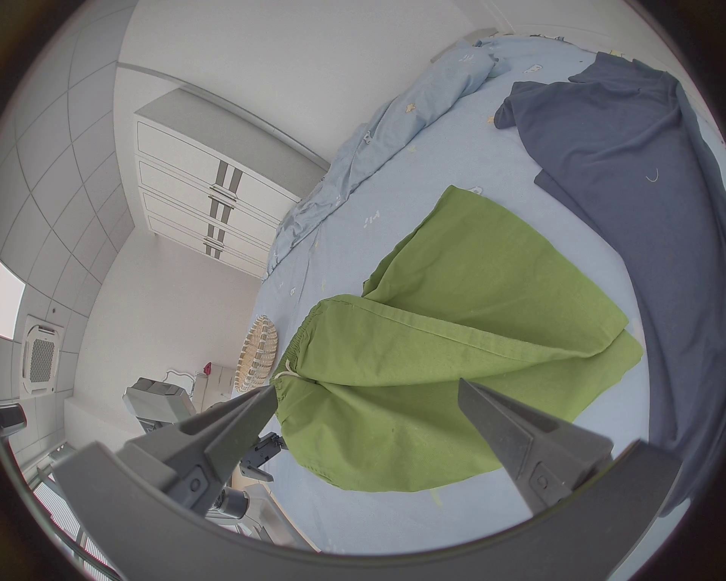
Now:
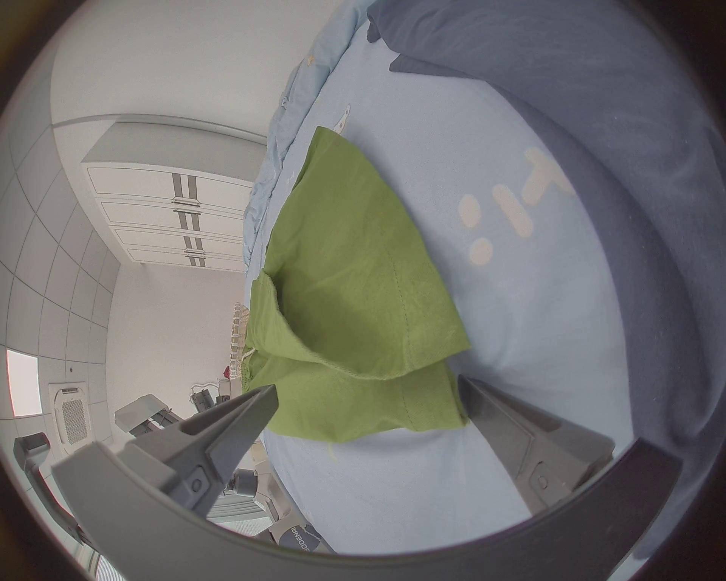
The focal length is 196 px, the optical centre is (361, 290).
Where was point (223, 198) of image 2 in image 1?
[262, 201]
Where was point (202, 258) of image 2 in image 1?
[219, 250]
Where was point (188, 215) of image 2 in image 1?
[221, 205]
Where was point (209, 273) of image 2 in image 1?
[221, 266]
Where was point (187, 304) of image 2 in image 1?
[189, 290]
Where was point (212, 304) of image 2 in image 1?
[214, 297]
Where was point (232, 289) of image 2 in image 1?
[238, 289]
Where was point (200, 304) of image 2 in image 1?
[202, 294]
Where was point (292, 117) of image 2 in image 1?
[375, 154]
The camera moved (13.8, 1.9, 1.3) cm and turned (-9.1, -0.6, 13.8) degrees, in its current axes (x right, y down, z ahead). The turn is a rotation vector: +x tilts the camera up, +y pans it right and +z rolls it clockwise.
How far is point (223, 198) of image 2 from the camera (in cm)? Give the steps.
Match in image 1: (262, 201)
Lens distortion: too large to triangulate
Depth ≈ 121.3 cm
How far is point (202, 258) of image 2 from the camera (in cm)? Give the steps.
Match in image 1: (219, 250)
Lens distortion: too large to triangulate
Depth ≈ 187.2 cm
